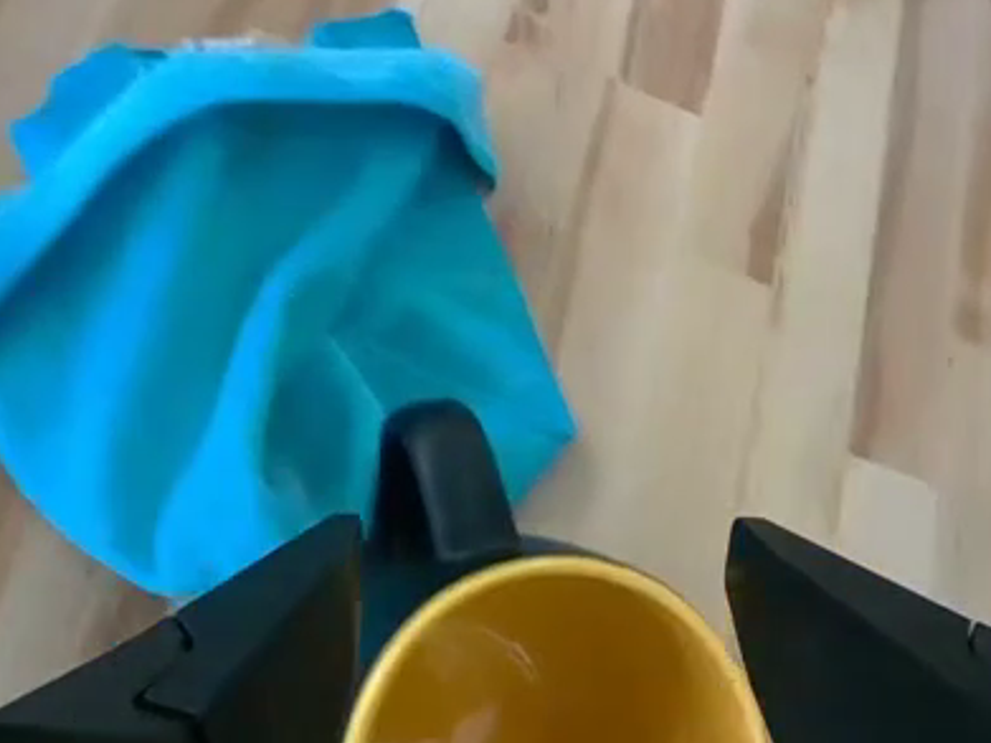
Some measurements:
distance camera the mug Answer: 236 mm
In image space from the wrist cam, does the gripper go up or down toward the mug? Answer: down
